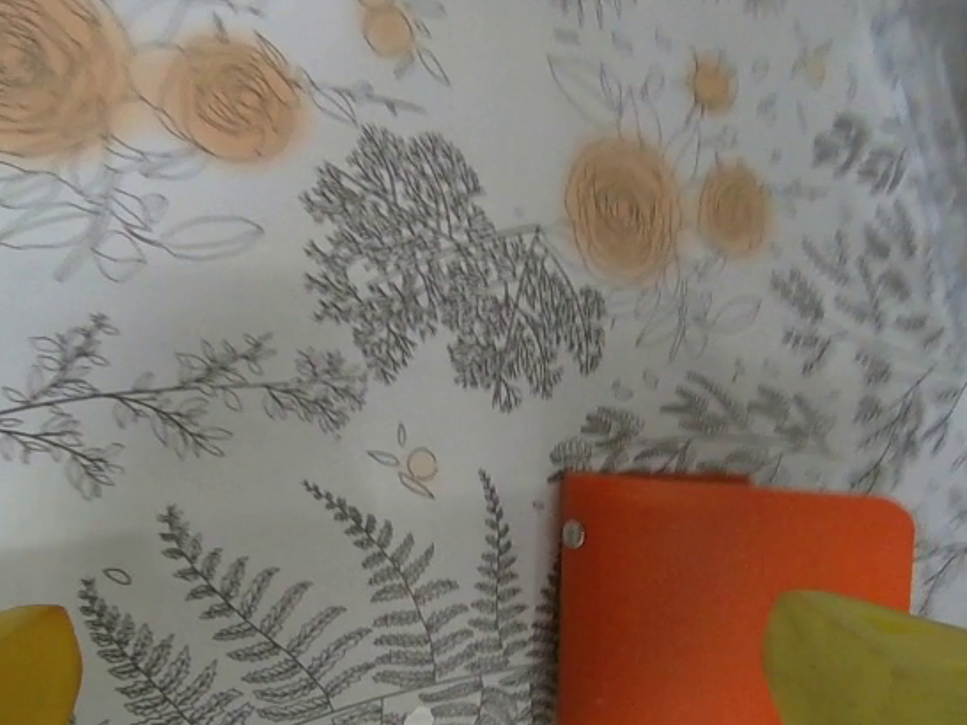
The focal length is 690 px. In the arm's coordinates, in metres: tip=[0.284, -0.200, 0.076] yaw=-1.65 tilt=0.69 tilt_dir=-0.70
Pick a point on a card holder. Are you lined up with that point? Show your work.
Card holder: at (719, 647)
Where the gripper would land if lowered vertically: (298, 567)
Gap right in the picture ~ 0.092 m
Gap up in the picture ~ -0.023 m
Picture right, in the arm's axes = (cos(yaw), sin(yaw)) = (cos(-1.65), sin(-1.65)) = (-0.079, -0.997)
Picture up, in the arm's axes = (-sin(yaw), cos(yaw)) = (0.997, -0.079)
Move = gap right * picture right + gap up * picture up = 0.092 * (-0.079, -0.997) + (-0.023) * (0.997, -0.079) = (-0.030, -0.090) m
Goal = tip + move = (0.284, -0.200) + (-0.030, -0.090) = (0.254, -0.290) m
Distance to move = sqrt((-0.030)**2 + (-0.090)**2) = 0.095 m
Lined up (within 0.02 m)? 0.095 >= 0.02, so no
